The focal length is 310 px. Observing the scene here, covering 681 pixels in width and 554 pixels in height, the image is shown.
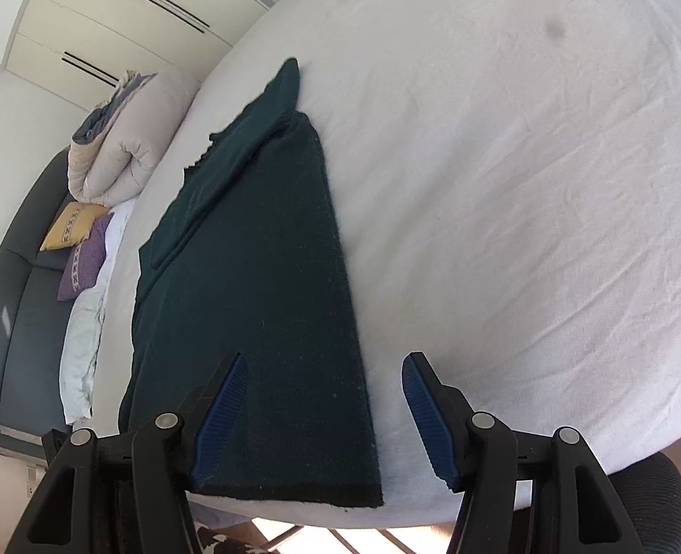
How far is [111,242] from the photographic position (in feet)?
3.891

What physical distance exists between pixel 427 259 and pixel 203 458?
134mm

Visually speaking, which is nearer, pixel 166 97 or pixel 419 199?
pixel 419 199

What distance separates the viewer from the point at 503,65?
0.157m

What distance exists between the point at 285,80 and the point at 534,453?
463 millimetres

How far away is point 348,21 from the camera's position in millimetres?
362

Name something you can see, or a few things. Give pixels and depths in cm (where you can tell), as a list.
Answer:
- sweater (257,305): 23.2 cm
- dark padded headboard (11,331)
- purple pillow (82,265): 113.9 cm
- rolled duvet (119,152): 107.0 cm
- mesh chair (648,499)
- yellow pillow (70,226): 118.6 cm

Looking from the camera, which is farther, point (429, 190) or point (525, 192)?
point (429, 190)

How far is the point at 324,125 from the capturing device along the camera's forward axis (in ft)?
0.922

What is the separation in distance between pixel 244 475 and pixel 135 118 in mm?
1481

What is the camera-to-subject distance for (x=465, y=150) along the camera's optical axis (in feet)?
0.539

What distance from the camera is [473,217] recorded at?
148 mm

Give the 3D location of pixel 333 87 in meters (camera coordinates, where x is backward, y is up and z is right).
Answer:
(-0.303, 0.207, -0.005)

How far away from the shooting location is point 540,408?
0.097 metres

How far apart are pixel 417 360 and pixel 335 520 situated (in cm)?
10.3

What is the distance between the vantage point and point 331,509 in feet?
0.440

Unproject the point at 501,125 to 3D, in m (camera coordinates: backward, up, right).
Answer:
(-0.150, 0.087, 0.093)
